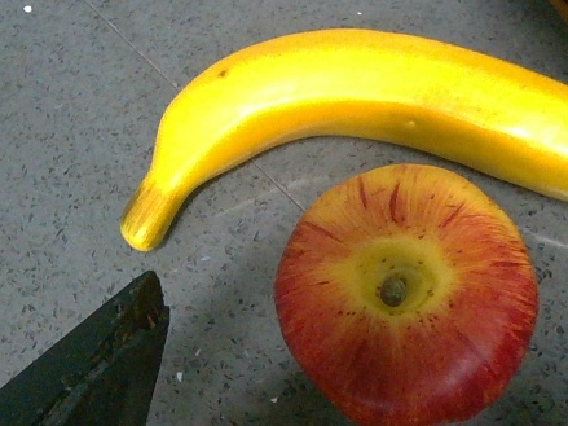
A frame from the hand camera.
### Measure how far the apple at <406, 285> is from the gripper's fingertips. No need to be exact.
Roughly 3 centimeters.

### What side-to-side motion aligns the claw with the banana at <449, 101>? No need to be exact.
About 3 centimeters right, I think.

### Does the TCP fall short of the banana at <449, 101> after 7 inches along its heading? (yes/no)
no

